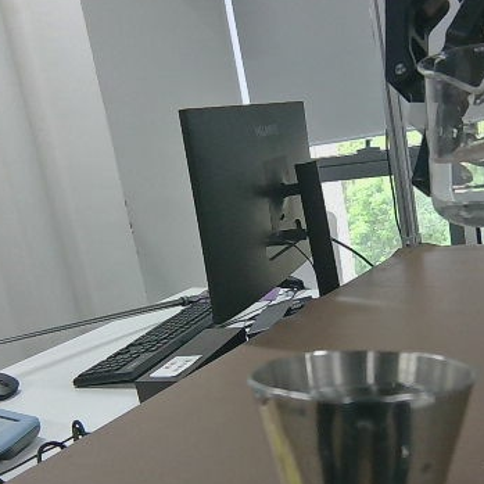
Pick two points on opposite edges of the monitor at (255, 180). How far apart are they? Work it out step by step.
Real size ≈ 31.1 cm
Opposite edges: (243, 105), (273, 286)
Size in the image = √((273 - 243)² + (286 - 105)²) = 183 px
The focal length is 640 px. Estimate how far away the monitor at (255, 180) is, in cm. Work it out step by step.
Distance = focal length × real size / size in the image = 640 × 31.1 / 183 = 108.8 cm
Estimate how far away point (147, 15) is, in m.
2.524
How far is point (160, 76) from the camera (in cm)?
257.1
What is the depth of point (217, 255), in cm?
94.8
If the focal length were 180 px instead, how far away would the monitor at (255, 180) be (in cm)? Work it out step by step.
Distance = focal length × real size / size in the image = 180 × 31.1 / 183 = 30.6 cm
